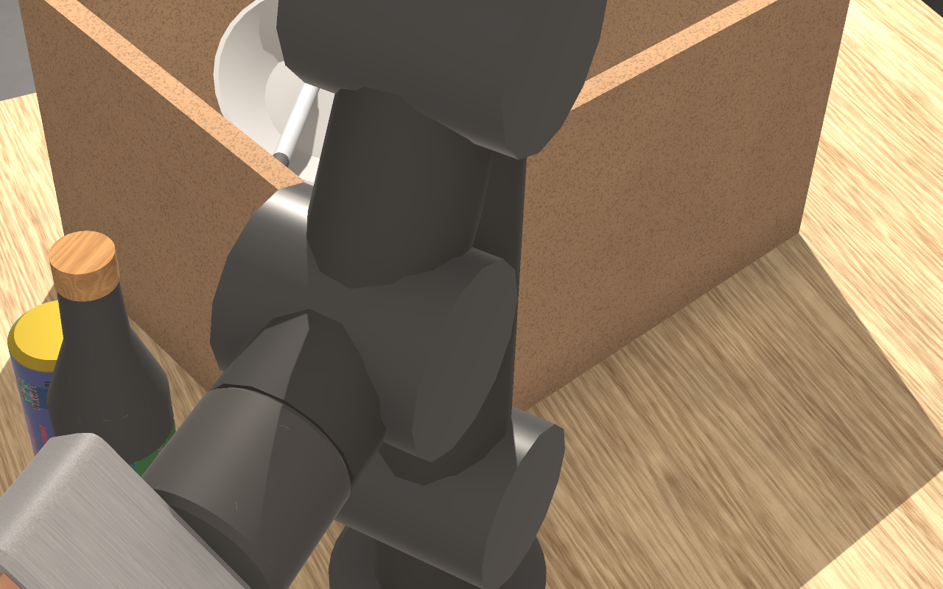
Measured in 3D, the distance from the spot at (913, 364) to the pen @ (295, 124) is 0.420 m.
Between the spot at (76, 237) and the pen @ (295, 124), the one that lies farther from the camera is the pen @ (295, 124).
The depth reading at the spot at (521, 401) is 0.972 m.
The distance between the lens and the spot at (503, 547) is 0.774 m.
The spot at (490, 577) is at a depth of 0.772 m.
